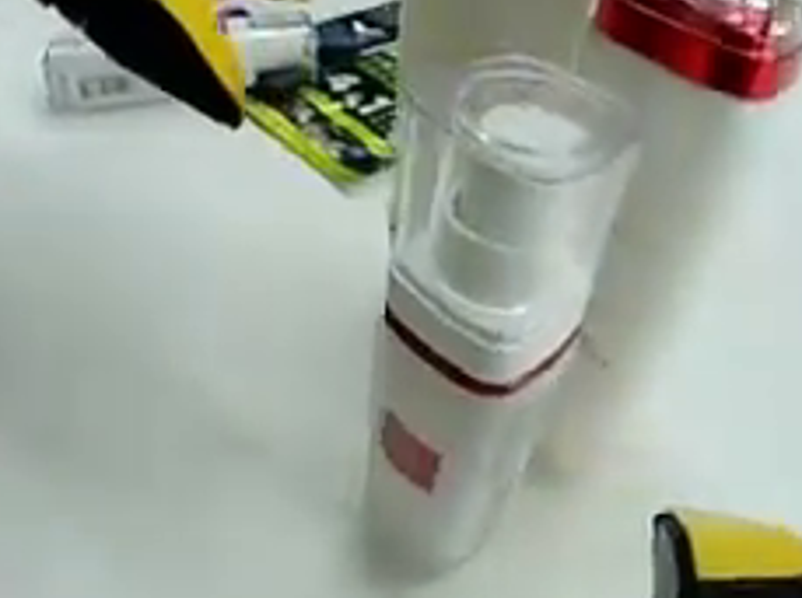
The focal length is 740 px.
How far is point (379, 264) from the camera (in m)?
0.25
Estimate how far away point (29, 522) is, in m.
0.17
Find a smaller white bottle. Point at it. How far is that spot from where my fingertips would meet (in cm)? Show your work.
Where the fingertips would meet: at (380, 507), depth ~ 12.8 cm
Smaller white bottle: at (513, 201), depth ~ 9.7 cm
Ahead = object depth - fingertip depth = 9.7 - 12.8 = -3.1 cm
Right of the fingertips ~ 1.5 cm
Down from the fingertips ~ -5.6 cm
Straight-line distance = sqrt(ahead**2 + right**2 + down**2) = sqrt((-3.1)**2 + 1.5**2 + (-5.6)**2) = 6.6 cm
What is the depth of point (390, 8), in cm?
40.0
